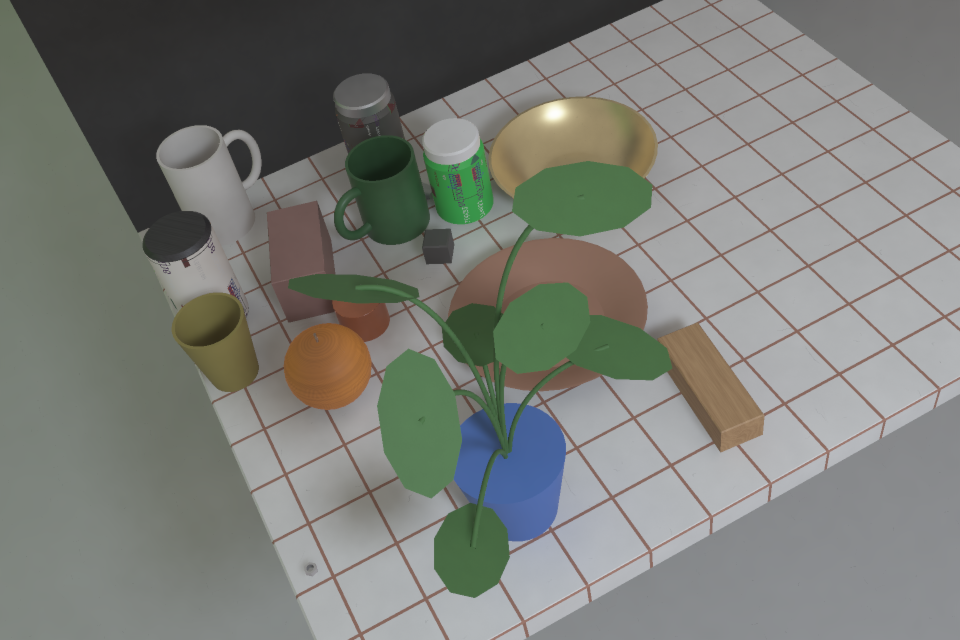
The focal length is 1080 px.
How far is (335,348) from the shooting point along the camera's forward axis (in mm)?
950

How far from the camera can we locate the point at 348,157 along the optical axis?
1088 millimetres

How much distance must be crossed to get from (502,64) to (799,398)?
0.754m

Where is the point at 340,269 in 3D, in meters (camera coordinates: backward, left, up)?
(-1.112, 0.144, 0.052)

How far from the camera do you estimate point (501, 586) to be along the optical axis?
85.7 cm

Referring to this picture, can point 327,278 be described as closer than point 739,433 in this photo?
Yes

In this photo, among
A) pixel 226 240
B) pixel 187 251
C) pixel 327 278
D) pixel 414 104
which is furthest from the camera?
pixel 414 104

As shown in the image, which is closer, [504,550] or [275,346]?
[504,550]

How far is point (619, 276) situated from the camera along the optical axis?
1026mm

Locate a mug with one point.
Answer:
[210,178]

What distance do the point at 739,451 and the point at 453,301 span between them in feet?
0.991

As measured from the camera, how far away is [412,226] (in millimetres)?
1112

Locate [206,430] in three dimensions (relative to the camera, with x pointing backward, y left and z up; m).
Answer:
(-1.932, 0.491, -0.198)

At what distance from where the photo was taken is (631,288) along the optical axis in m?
1.012

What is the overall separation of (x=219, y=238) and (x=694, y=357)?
52.8cm

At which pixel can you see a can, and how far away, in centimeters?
[190,258], 98.8 centimeters

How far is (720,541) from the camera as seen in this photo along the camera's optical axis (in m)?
1.647

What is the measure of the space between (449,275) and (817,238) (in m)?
0.362

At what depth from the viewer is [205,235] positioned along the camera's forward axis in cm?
99.6
